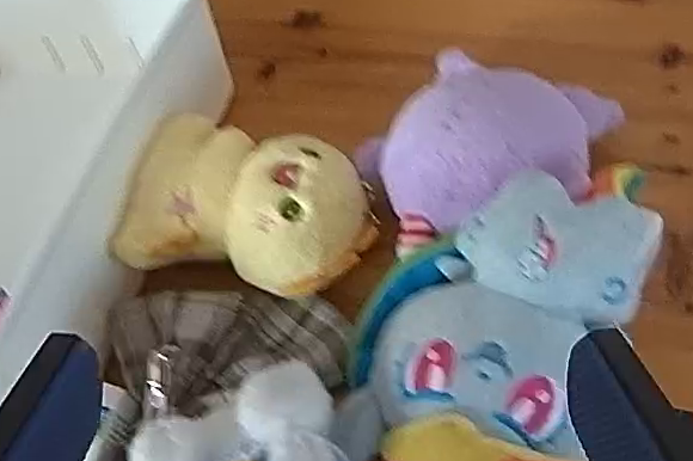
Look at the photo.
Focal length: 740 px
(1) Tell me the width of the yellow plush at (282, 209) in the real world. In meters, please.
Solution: 0.059 m.
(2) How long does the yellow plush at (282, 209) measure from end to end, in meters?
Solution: 0.115 m.
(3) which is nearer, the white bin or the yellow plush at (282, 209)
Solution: The yellow plush.
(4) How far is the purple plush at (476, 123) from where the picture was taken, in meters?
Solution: 0.301 m.
